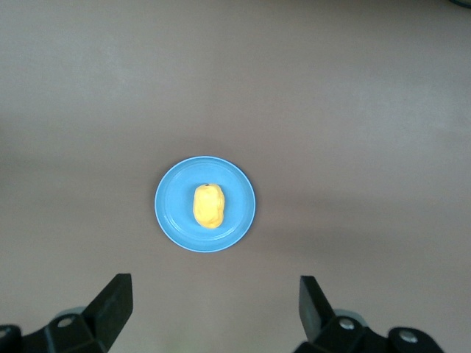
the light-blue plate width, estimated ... 19.9 cm
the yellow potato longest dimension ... 8.6 cm
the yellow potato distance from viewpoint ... 53.5 cm
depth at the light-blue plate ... 56.9 cm
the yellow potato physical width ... 5.7 cm
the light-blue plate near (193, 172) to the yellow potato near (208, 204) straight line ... 7.6 cm
